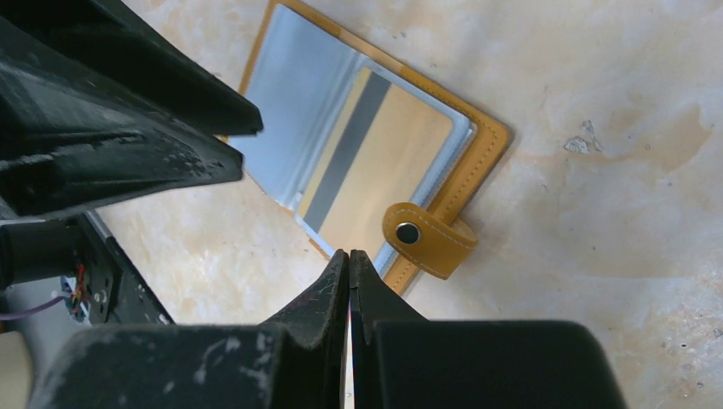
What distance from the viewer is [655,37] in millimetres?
117

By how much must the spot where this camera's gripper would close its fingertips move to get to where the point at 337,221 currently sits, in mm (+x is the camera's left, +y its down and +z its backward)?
(8, -13, -38)

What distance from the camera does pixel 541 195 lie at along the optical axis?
14.1 centimetres

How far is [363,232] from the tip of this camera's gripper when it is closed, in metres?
0.031

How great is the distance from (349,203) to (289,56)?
0.288ft

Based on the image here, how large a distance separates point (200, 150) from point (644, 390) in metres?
0.177

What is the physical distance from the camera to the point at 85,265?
1.316 feet

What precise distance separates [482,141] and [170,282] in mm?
289

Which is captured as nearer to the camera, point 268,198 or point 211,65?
point 268,198

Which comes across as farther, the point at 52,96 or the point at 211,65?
the point at 211,65

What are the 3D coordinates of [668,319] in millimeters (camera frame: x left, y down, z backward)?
(-102, 38, -121)

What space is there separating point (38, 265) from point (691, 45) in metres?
0.520

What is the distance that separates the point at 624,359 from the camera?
129 mm

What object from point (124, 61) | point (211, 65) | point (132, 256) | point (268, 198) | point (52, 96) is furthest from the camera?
point (132, 256)

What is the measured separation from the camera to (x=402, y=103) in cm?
15.9

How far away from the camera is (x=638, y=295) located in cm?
12.5

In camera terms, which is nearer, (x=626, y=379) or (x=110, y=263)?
(x=626, y=379)

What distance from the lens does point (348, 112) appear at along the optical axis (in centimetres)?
17.7

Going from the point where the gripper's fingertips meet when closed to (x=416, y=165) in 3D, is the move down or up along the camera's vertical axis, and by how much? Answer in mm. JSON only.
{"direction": "up", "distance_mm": 38}

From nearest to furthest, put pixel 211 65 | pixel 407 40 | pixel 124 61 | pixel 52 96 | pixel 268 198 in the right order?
pixel 52 96 < pixel 124 61 < pixel 407 40 < pixel 268 198 < pixel 211 65

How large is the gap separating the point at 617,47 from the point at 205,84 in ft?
0.503

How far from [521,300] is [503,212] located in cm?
3.6

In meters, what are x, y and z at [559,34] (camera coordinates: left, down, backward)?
(-0.072, -0.063, -0.133)

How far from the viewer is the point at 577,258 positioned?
135mm

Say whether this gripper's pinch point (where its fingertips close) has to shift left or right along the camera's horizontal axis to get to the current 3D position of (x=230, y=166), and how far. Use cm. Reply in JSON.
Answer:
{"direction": "left", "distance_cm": 4.5}

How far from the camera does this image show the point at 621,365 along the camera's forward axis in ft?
0.426

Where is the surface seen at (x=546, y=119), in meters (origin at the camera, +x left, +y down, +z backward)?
(-0.069, -0.033, -0.138)
